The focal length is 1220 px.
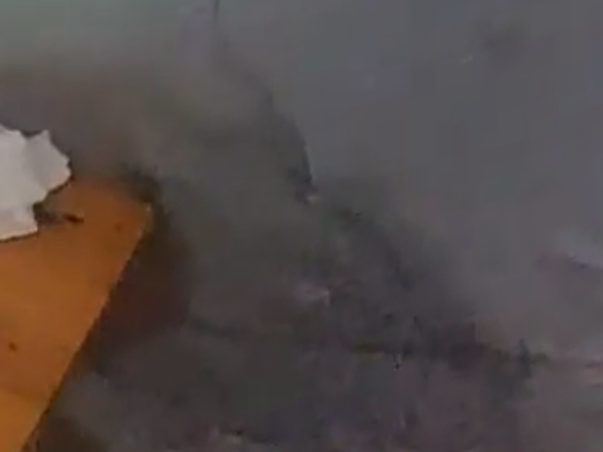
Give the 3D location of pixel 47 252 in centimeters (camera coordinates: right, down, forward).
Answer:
(-16.2, 1.7, 77.2)

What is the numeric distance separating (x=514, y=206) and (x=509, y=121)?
60mm

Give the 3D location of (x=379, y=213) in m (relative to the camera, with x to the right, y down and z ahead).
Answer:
(0.048, -0.008, 0.760)

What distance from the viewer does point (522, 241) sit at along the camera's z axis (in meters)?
0.753

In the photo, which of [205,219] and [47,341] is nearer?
[47,341]

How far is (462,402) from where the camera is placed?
864 millimetres

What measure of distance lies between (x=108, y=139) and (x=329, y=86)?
0.538ft

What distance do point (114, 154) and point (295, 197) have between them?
131 millimetres

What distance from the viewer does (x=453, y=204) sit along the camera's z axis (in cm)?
74.1

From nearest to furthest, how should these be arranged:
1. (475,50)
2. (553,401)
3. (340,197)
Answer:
1. (475,50)
2. (340,197)
3. (553,401)

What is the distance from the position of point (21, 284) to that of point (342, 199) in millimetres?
205

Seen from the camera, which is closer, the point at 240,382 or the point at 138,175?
the point at 138,175

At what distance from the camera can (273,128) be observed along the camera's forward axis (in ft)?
2.480

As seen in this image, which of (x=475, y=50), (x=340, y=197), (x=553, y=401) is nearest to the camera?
(x=475, y=50)

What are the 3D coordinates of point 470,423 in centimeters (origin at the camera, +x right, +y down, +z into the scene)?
(11.7, 13.8, 87.2)

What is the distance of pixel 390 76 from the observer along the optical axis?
0.701m

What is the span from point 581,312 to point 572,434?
0.110 meters

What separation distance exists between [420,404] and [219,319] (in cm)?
15.3

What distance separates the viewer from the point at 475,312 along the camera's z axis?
2.637ft

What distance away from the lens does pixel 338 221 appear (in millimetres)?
772

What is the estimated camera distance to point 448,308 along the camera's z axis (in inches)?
31.82

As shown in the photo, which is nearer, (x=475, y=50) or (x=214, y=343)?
(x=475, y=50)

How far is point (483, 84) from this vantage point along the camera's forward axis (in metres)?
0.685
